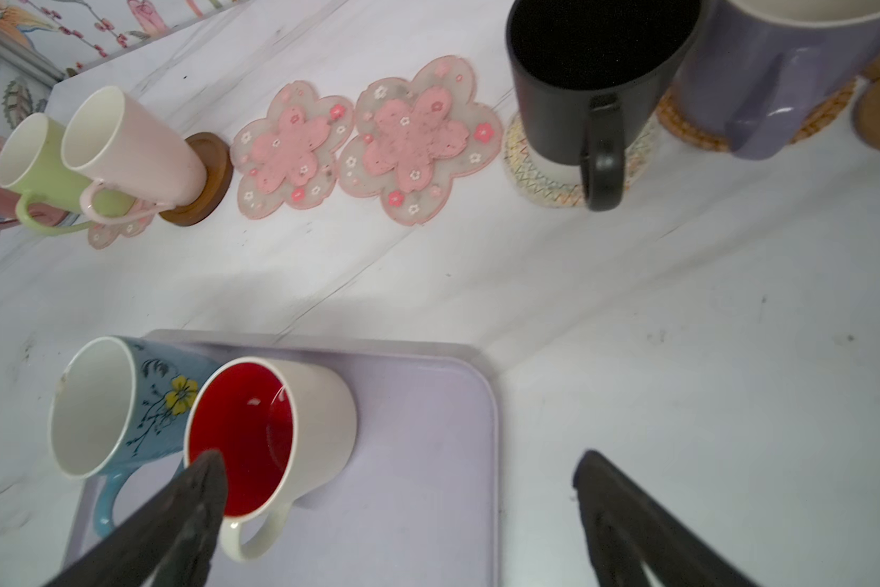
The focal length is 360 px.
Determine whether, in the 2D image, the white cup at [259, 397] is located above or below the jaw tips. The white cup at [259, 397] appears above the jaw tips in the 2D image.
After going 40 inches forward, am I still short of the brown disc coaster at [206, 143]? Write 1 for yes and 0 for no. 0
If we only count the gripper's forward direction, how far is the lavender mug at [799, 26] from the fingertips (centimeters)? 12.1 centimeters ahead.
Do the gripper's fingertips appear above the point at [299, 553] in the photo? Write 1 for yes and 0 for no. 1.
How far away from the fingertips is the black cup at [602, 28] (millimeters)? Close to 256 millimeters.
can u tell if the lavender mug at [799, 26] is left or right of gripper That's right.
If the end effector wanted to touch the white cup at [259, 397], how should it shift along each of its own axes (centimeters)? It's 10.1 centimeters to the left, 11.6 centimeters down and 13.9 centimeters forward.
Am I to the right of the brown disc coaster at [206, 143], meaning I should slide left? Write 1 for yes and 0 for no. 1
